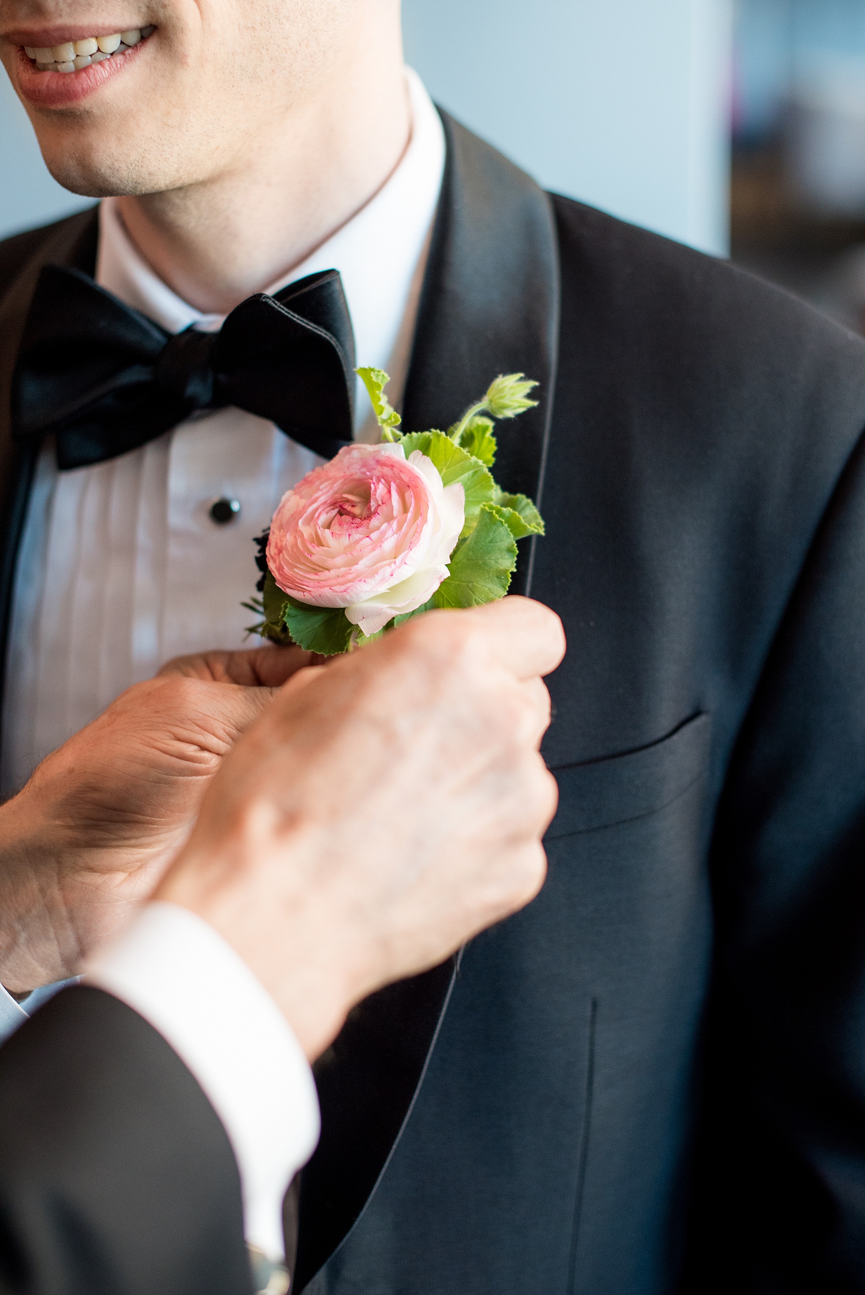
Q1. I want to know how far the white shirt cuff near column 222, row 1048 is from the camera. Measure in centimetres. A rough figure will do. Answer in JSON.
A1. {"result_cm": 38}

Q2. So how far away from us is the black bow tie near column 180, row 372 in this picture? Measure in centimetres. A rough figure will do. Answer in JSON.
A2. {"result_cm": 52}

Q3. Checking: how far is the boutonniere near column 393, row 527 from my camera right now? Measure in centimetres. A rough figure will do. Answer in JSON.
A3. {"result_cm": 40}

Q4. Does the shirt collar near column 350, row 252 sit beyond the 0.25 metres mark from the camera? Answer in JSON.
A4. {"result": true}

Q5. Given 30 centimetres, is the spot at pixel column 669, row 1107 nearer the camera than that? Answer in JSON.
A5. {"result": false}

